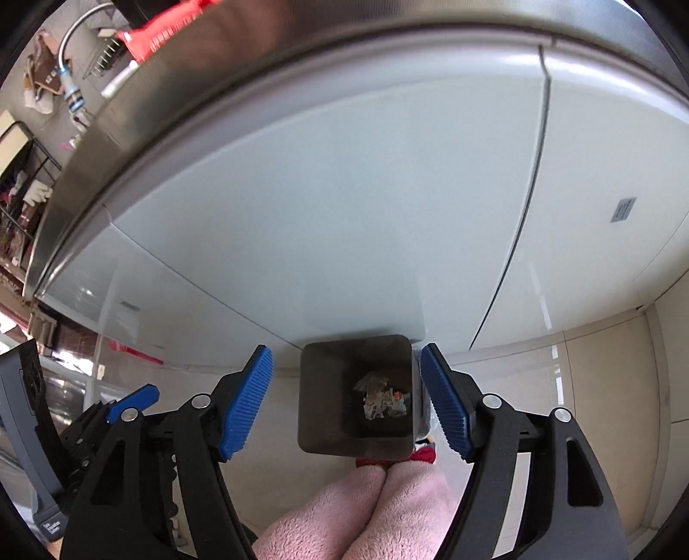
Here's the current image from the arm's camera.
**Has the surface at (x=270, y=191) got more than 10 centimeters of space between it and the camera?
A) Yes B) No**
A

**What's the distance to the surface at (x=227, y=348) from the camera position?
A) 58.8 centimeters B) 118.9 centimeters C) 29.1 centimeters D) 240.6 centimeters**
A

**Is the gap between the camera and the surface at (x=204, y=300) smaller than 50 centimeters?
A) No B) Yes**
B

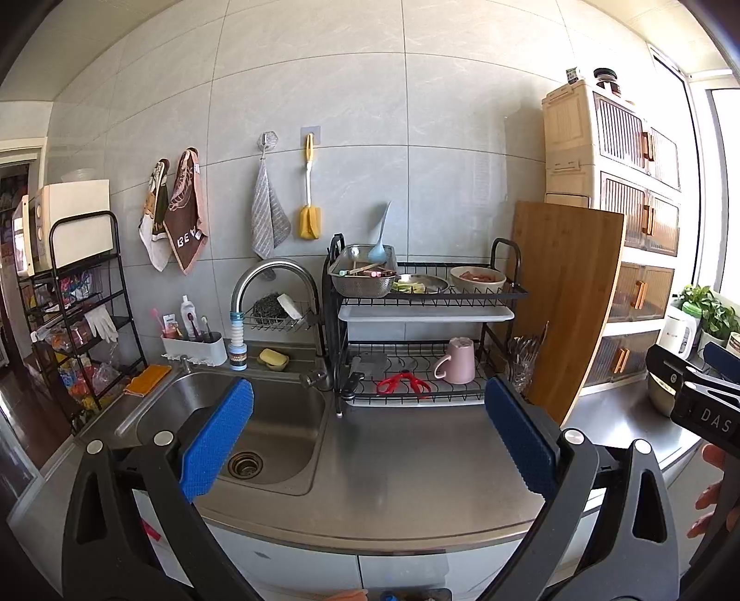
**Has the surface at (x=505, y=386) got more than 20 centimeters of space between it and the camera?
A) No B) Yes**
A

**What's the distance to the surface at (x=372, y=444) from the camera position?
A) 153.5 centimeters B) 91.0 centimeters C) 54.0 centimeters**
C

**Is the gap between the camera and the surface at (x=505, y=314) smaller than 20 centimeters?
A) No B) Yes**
A

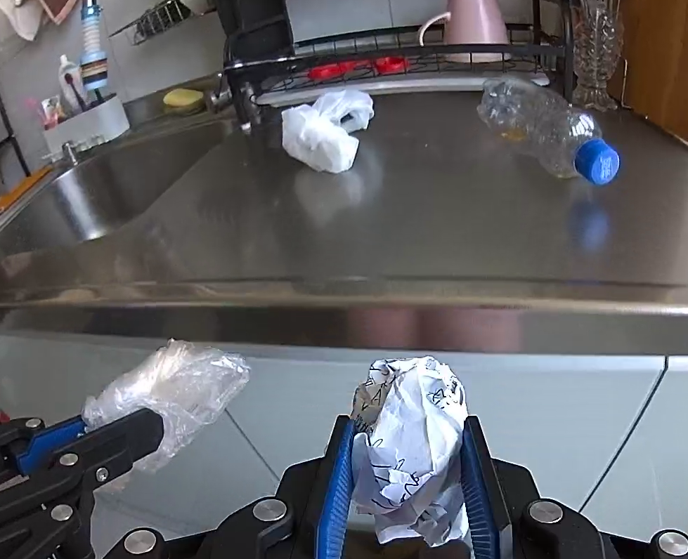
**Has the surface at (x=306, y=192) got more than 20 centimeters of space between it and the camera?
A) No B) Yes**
B

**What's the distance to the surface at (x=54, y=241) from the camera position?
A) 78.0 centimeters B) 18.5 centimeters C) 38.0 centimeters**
A

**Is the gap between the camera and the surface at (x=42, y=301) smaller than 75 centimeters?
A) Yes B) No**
A

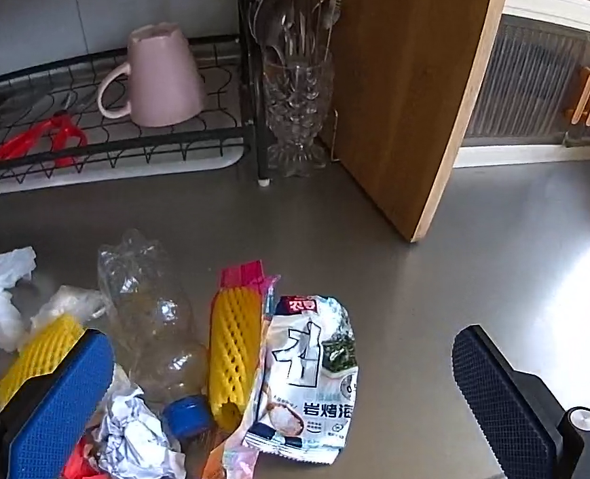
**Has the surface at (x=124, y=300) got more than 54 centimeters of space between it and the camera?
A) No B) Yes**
A

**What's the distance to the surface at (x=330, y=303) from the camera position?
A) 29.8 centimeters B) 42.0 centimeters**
A

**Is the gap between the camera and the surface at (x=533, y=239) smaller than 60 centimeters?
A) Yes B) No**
A

